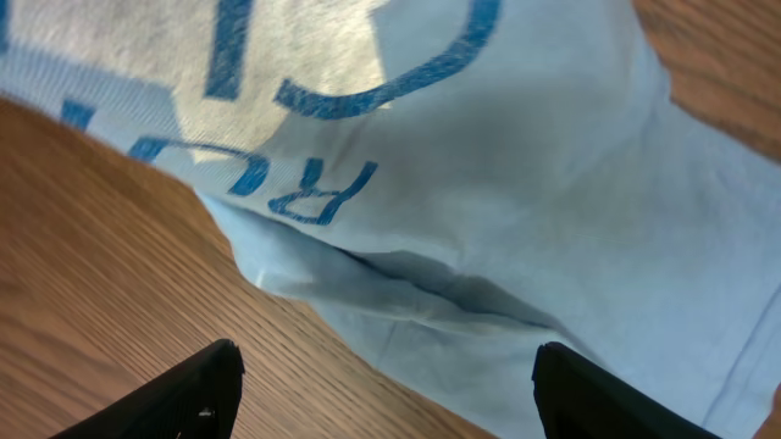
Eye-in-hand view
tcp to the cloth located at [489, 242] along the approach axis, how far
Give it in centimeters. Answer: About 8.2 cm.
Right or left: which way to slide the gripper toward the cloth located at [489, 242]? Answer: Right.
